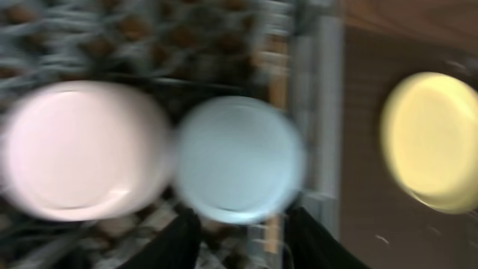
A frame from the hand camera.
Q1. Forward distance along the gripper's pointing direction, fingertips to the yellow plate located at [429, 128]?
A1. 24.8 centimetres

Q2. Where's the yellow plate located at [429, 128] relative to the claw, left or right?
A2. right

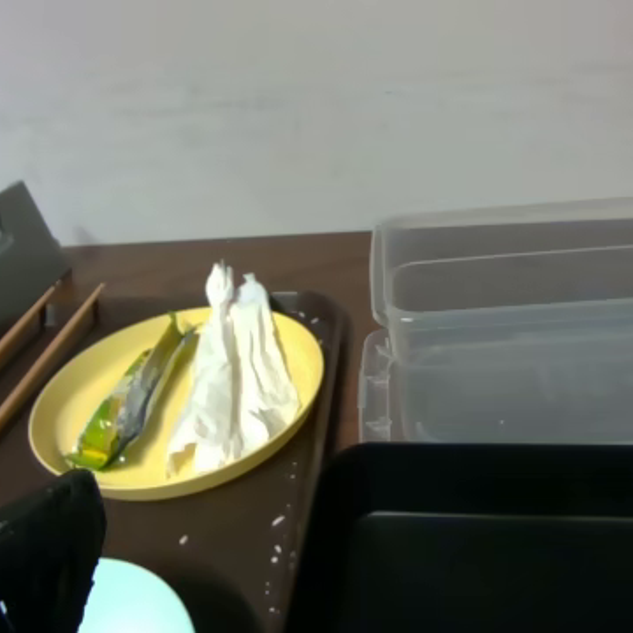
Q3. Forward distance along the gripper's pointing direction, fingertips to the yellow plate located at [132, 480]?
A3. 18.0 centimetres

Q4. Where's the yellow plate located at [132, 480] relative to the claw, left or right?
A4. left

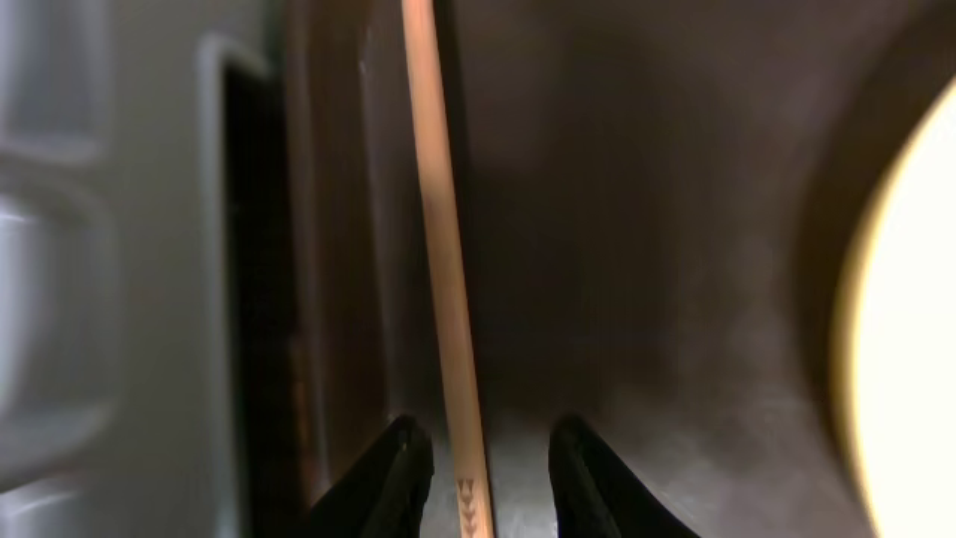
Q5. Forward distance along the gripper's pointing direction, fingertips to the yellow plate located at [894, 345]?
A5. 1.7 centimetres

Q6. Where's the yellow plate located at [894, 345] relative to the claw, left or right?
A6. right

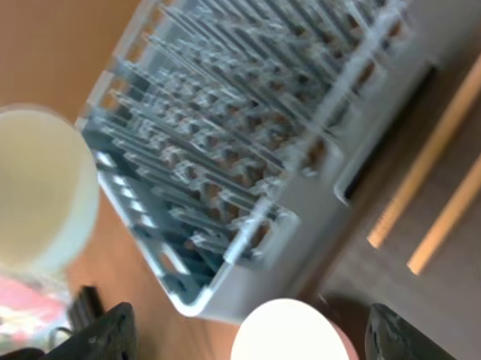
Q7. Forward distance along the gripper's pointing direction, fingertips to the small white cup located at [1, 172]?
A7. 7.4 centimetres

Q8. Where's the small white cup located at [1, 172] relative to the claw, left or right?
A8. left

